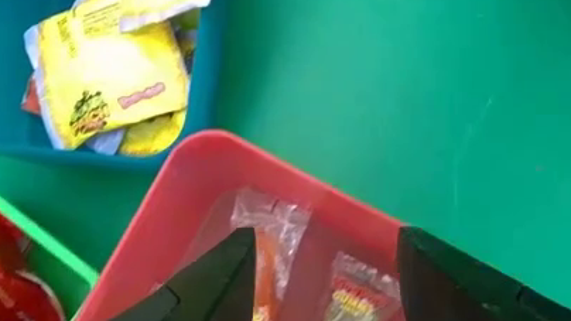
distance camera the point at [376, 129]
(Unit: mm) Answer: 248 millimetres
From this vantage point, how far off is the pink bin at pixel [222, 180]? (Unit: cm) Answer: 21.7 centimetres
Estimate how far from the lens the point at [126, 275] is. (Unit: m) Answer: 0.184 metres
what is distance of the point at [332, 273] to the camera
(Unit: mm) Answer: 219 millimetres
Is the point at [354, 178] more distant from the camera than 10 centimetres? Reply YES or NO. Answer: YES
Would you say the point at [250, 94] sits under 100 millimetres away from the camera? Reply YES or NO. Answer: NO
